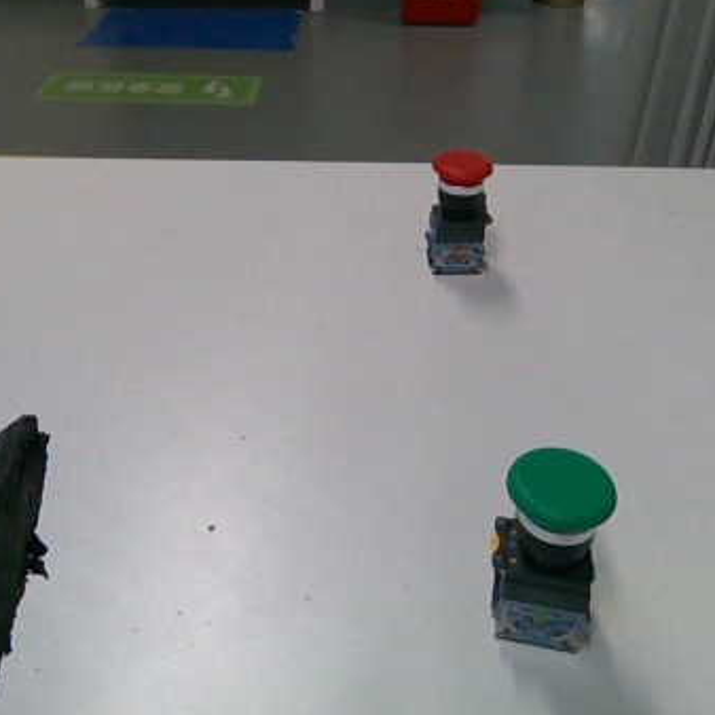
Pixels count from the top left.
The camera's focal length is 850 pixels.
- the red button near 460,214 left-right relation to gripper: Right
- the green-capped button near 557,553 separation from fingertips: 22.0 centimetres
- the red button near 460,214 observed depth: 53.3 centimetres
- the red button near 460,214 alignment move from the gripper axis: Right 8.2 centimetres, down 17.5 centimetres
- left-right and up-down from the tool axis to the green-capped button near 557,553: Right 7.6 centimetres, down 16.5 centimetres
